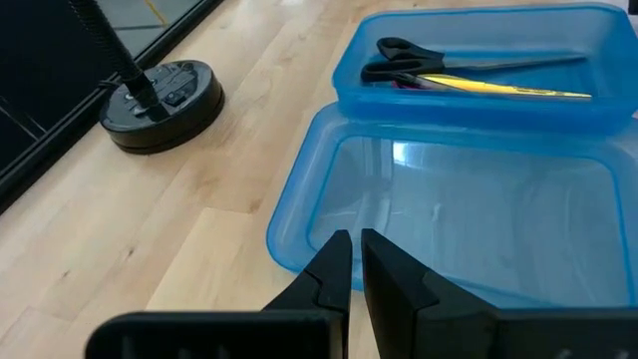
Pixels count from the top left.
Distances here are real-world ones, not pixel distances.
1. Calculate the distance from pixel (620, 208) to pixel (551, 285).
About 6.7 centimetres
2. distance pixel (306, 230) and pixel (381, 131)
About 10.2 centimetres
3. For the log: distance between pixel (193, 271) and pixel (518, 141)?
About 24.6 centimetres
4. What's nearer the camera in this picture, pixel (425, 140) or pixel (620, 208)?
Pixel (620, 208)
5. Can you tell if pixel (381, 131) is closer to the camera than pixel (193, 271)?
No
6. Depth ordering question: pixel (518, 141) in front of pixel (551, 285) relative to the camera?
No
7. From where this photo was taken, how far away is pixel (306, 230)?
About 22.4 centimetres
